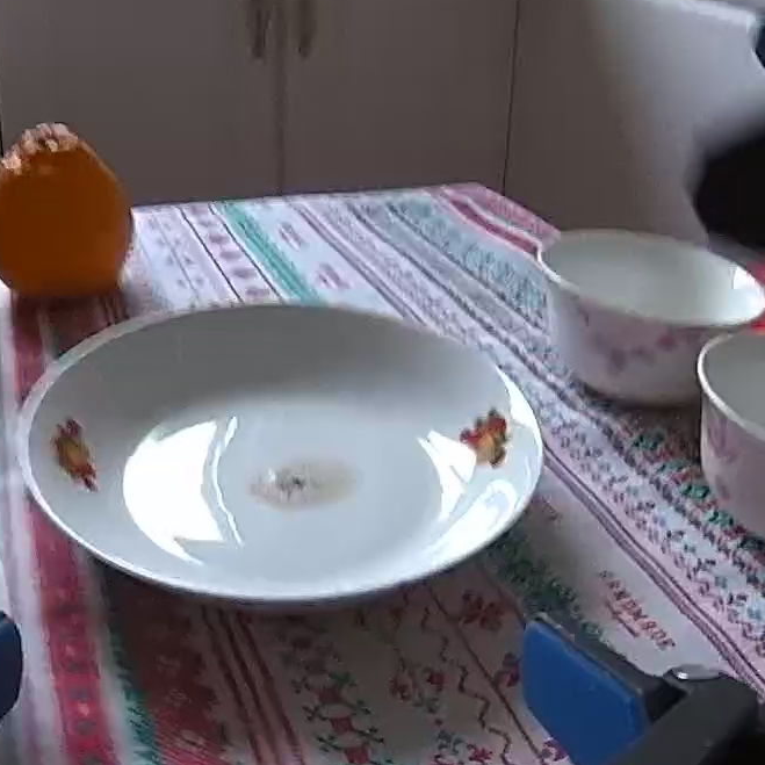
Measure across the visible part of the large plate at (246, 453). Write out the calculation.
Physical span ≈ 17.4 cm
Edge pixels: (20, 456), (542, 456)
Apparent span = 542 − 20 = 522 px
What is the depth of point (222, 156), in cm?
112.0
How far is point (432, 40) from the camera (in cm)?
112.9
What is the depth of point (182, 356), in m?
0.357
